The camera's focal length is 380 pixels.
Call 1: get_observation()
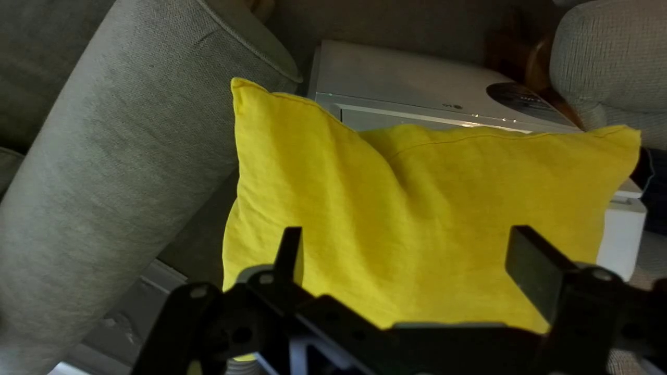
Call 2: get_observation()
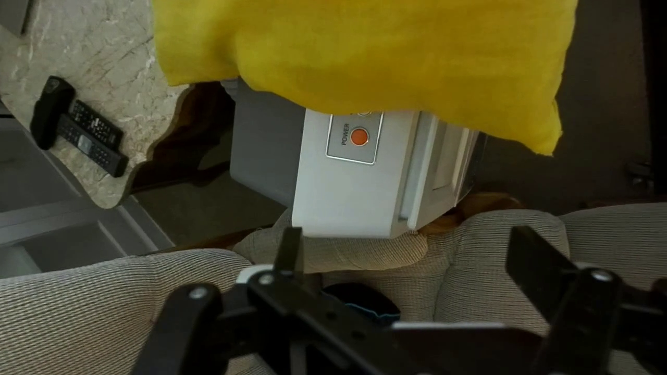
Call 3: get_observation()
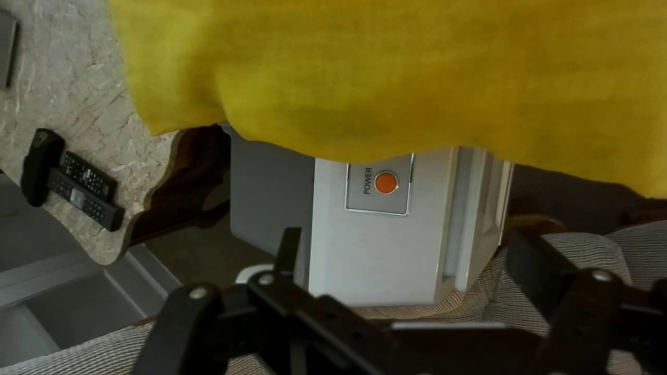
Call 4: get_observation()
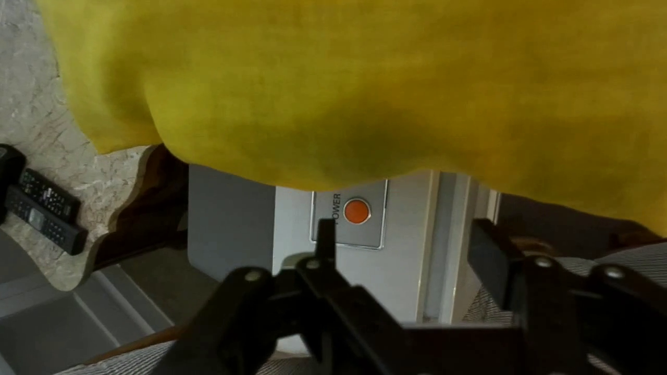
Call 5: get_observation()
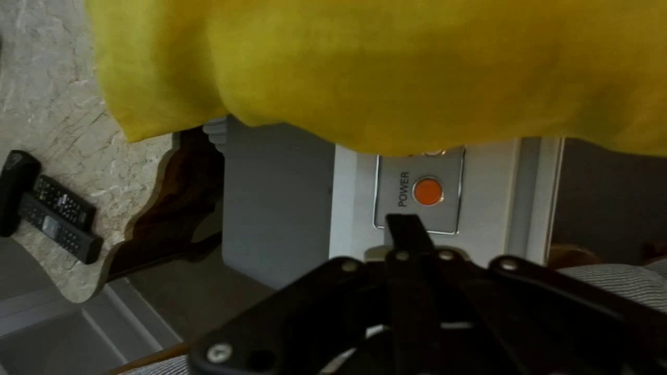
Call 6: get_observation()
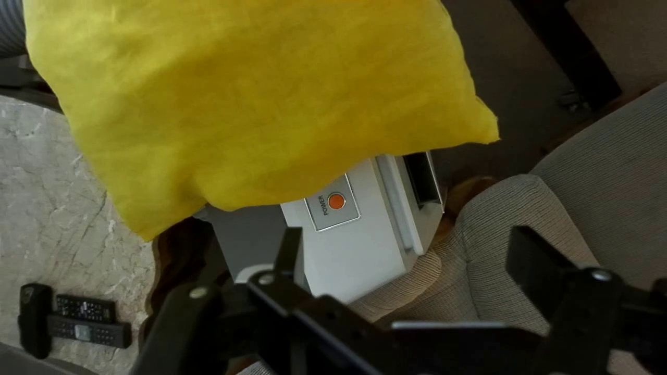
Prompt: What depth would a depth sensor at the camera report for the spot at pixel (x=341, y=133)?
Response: 26.4 centimeters

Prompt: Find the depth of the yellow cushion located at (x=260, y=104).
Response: 25.0 centimeters

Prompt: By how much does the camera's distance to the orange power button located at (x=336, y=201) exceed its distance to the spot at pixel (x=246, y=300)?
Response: 26.9 centimeters

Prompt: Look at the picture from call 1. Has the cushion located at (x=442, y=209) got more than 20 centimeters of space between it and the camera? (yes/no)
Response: Yes

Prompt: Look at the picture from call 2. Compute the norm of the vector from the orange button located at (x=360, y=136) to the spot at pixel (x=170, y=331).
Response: 28.7 centimeters

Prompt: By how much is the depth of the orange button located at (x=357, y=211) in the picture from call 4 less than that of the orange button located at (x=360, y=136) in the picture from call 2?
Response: 11.4 centimeters

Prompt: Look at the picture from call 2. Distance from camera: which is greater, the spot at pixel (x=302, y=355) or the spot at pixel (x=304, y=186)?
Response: The spot at pixel (x=304, y=186)

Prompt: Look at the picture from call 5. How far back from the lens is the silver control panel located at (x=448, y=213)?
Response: 21.6 centimeters

